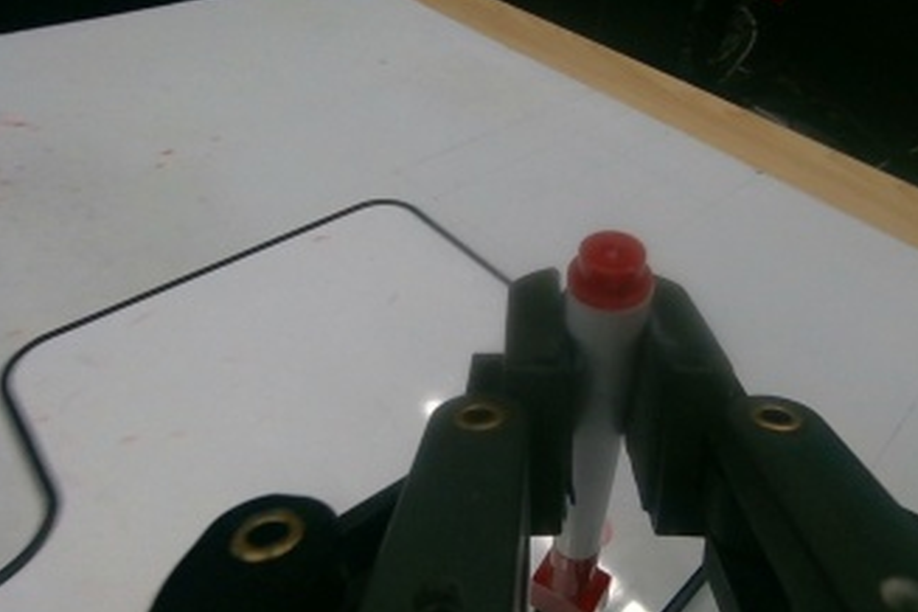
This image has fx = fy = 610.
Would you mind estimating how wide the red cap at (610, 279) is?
1.1 centimeters
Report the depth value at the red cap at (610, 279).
8.3 centimeters
